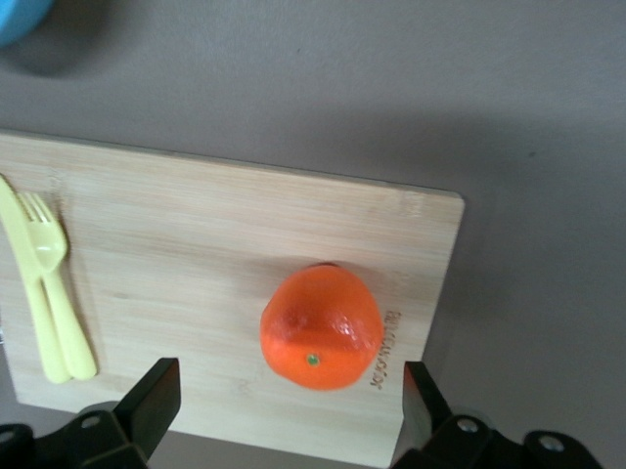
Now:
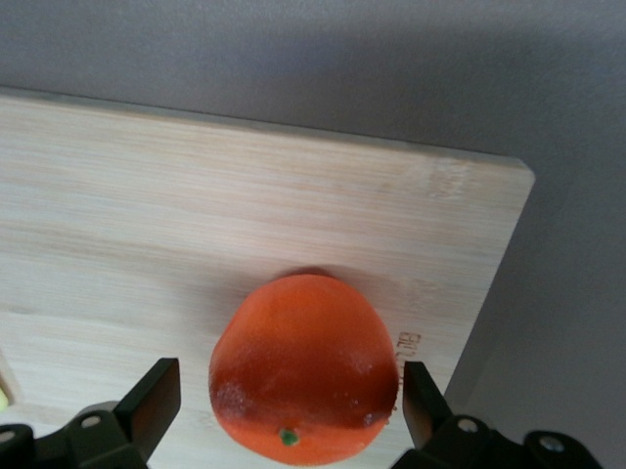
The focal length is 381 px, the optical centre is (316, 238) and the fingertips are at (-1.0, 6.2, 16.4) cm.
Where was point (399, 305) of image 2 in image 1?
[385, 290]
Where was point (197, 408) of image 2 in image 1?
[238, 377]
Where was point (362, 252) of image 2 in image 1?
[359, 252]
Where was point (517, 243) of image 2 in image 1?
[461, 246]
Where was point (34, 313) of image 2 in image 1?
[131, 297]
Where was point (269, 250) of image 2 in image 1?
[298, 250]
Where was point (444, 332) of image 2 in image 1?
[417, 311]
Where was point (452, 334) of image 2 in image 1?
[422, 312]
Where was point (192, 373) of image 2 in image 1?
[237, 345]
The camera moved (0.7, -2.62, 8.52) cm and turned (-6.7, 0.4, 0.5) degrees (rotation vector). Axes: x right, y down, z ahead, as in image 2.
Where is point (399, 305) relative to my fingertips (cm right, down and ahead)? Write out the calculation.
Same point in image 1: (385, 290)
Lens distortion: small
Corrected for the turn = (385, 290) rotated by (6.7, -0.4, -0.5) degrees = (382, 245)
Parallax in y = 245 - 305 = -60 px
Pixels from centre = 245 - 238 = 7 px
Depth = (focal length · move down - pixels from centre · move ahead) / parallax = (381 · (-2.62) - 7 · 8.52) / (-60) = (-998.22 - 59.64) / (-60) = -1057.86 / (-60) = 17.6 cm
Right of the camera = (x - centre x) · depth / focal length = (399 - 316) · 17.6 / 381 = 3.8 cm
Down from the camera = (y - centre y) · depth / focal length = (305 - 238) · 17.6 / 381 = 3.1 cm
From the fingertips = (right, down, depth) - fingertips = (3.8, 3.1, 17.6) - (-1.0, 6.2, 16.4) = (4.8, -3.1, 1.2) cm
Would closing now pinch that exact spot? no
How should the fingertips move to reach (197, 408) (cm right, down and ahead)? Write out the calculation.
Same point in image 1: (238, 377)
Lens distortion: small
Corrected for the turn = (238, 377) rotated by (6.7, -0.4, -0.5) degrees = (239, 329)
Parallax in y = 329 - 408 = -79 px
Pixels from centre = 329 - 238 = 91 px
Depth = (focal length · move down - pixels from centre · move ahead) / parallax = (381 · (-2.62) - 91 · 8.52) / (-79) = (-998.22 - 775.32) / (-79) = -1773.54 / (-79) = 22.4 cm
Right of the camera = (x - centre x) · depth / focal length = (197 - 316) · 22.4 / 381 = -7.0 cm
Down from the camera = (y - centre y) · depth / focal length = (408 - 238) · 22.4 / 381 = 10.0 cm
From the fingertips = (right, down, depth) - fingertips = (-7.0, 10.0, 22.4) - (-1.0, 6.2, 16.4) = (-6.0, 3.8, 6.0) cm
Would closing now pinch that exact spot? no
